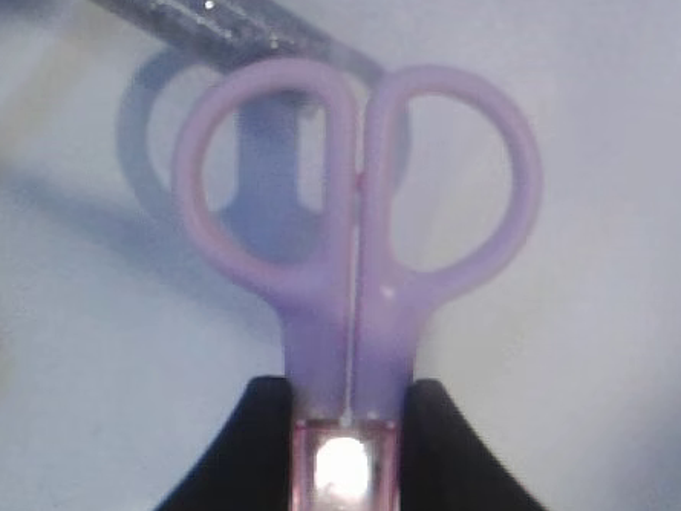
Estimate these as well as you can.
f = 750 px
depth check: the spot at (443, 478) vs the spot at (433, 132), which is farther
The spot at (433, 132).
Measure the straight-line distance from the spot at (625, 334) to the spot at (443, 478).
87 mm.
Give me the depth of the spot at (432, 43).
135 mm.
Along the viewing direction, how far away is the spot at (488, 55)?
138 mm.
